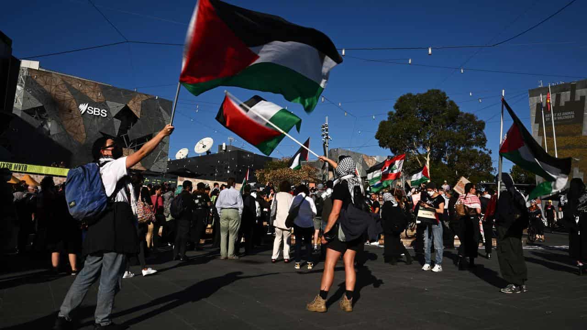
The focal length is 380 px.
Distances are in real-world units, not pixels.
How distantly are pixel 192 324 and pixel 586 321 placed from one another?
173 inches

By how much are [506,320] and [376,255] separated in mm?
6597

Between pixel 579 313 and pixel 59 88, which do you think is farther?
pixel 59 88

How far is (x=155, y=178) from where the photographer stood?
140 feet

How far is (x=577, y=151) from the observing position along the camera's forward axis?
3962 centimetres

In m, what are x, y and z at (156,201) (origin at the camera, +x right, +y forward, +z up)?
(-3.69, 10.17, -0.99)

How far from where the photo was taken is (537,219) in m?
15.4

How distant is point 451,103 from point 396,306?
3649 cm

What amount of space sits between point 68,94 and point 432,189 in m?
45.0

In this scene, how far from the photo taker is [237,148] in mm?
64312

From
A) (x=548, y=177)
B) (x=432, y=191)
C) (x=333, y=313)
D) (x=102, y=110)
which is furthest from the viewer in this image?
(x=102, y=110)

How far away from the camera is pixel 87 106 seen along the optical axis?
43.8 meters

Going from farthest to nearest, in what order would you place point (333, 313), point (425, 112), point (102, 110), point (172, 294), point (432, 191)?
point (102, 110)
point (425, 112)
point (432, 191)
point (172, 294)
point (333, 313)

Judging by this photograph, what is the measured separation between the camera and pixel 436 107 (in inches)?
1476

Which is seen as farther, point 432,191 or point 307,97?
point 432,191

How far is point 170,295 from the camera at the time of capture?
5.27m

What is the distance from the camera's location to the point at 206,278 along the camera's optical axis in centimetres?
656

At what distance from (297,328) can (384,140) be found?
36290 millimetres

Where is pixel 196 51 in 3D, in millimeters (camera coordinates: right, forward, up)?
(-1249, 4898, 1474)

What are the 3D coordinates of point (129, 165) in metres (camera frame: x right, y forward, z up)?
(-1.52, 3.52, 0.00)

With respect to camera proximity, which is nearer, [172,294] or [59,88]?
[172,294]

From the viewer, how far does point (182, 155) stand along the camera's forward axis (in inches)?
2202

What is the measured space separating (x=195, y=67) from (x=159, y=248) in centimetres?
778
